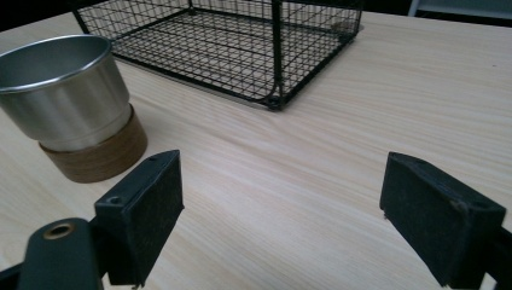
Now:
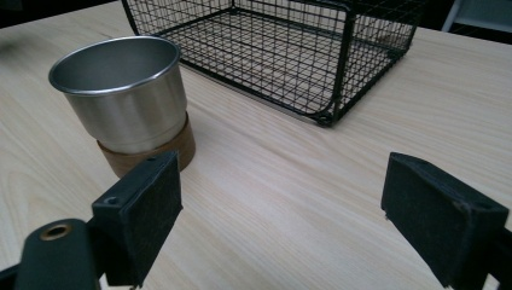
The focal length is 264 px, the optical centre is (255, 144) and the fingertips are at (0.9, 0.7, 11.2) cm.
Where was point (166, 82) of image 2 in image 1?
[98, 74]
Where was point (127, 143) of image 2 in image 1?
[68, 139]
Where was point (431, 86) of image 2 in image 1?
[379, 64]
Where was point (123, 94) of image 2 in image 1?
[53, 88]
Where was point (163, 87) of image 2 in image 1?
[96, 79]
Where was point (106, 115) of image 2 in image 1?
[39, 111]
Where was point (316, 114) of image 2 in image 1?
[265, 99]
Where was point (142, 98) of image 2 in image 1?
[75, 91]
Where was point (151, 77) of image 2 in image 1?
[80, 69]
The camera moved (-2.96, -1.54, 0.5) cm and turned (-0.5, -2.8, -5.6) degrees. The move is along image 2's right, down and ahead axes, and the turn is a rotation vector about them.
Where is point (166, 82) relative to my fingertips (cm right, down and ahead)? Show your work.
In image 1: (98, 74)
Lens distortion: small
With the camera's turn undone = (98, 74) rotated by (0.5, 2.8, 5.6) degrees = (122, 59)
Parallax in x = 122 − 166 = -44 px
Pixels from centre = 122 − 255 = -133 px
Depth = (focal length × move right − pixels from centre × move ahead) / parallax = (264 × (-2.96) − (-133) × 0.5) / (-44) = (-781.44 − (-66.5)) / (-44) = -714.94 / (-44) = 16.2 cm
Right of the camera = (x − centre x) × depth / focal length = (166 − 255) × 16.2 / 264 = -5.5 cm
Down from the camera = (y − centre y) × depth / focal length = (82 − 144) × 16.2 / 264 = -3.8 cm
From the fingertips = (right, down, depth) − fingertips = (-5.5, -3.8, 16.2) − (0.9, 0.7, 11.2) = (-6.4, -4.5, 5.0) cm
Would closing now pinch that exact spot? no
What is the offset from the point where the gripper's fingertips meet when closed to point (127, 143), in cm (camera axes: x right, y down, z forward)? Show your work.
In image 1: (68, 139)
Lens distortion: small
With the camera's turn undone = (68, 139) rotated by (0.5, 2.8, 5.6) degrees = (88, 120)
Parallax in x = 88 − 127 = -39 px
Pixels from centre = 88 − 255 = -167 px
Depth = (focal length × move right − pixels from centre × move ahead) / parallax = (264 × (-2.96) − (-167) × 0.5) / (-39) = (-781.44 − (-83.5)) / (-39) = -697.94 / (-39) = 17.9 cm
Right of the camera = (x − centre x) × depth / focal length = (127 − 255) × 17.9 / 264 = -8.7 cm
Down from the camera = (y − centre y) × depth / focal length = (143 − 144) × 17.9 / 264 = -0.1 cm
From the fingertips = (right, down, depth) − fingertips = (-8.7, -0.1, 17.9) − (0.9, 0.7, 11.2) = (-9.6, -0.8, 6.7) cm
Would closing now pinch that exact spot? no
